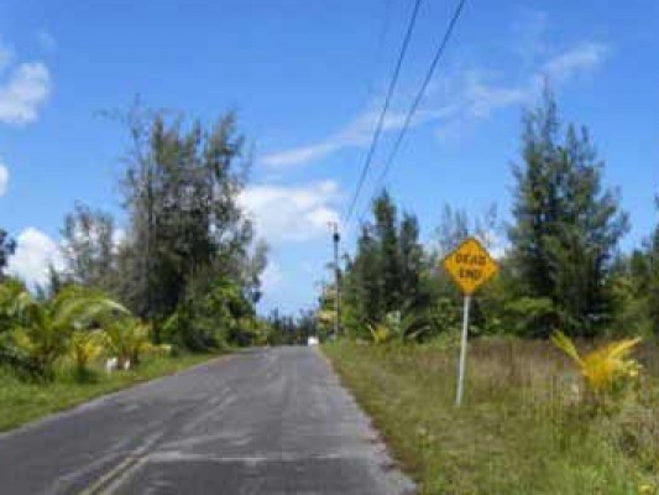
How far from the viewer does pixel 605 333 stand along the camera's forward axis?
34146mm

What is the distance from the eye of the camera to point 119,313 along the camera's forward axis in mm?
41945

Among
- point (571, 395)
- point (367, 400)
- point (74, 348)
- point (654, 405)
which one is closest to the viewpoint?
point (654, 405)

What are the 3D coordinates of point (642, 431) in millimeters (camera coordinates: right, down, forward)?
(3568, 2095, 11647)

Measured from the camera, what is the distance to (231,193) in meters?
54.2

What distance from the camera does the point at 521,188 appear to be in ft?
123

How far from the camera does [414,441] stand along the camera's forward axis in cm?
1389

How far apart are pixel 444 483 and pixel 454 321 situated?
139ft

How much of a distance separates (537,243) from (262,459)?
2537 cm

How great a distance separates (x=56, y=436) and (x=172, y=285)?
121 feet

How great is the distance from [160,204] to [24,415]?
33.2 metres

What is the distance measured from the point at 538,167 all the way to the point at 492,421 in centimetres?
2357

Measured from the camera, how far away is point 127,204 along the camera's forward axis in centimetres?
5178

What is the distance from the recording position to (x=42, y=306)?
2762 cm

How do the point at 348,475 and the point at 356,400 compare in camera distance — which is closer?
the point at 348,475

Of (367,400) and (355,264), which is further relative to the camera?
(355,264)

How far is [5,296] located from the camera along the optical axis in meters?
27.6

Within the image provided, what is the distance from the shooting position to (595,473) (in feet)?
32.6

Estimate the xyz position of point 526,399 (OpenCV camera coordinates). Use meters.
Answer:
(3.18, 2.45, 16.54)

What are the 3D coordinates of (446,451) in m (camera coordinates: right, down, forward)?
(1.45, 2.51, 12.61)

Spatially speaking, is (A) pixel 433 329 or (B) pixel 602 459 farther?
(A) pixel 433 329

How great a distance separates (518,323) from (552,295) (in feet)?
5.46

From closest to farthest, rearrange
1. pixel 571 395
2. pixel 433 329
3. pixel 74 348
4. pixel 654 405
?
pixel 654 405 < pixel 571 395 < pixel 74 348 < pixel 433 329
